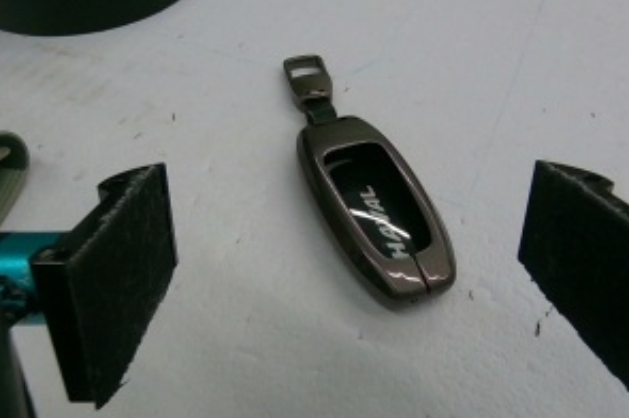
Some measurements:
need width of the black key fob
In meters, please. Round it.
0.04m.
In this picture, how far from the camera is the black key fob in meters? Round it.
0.17m.
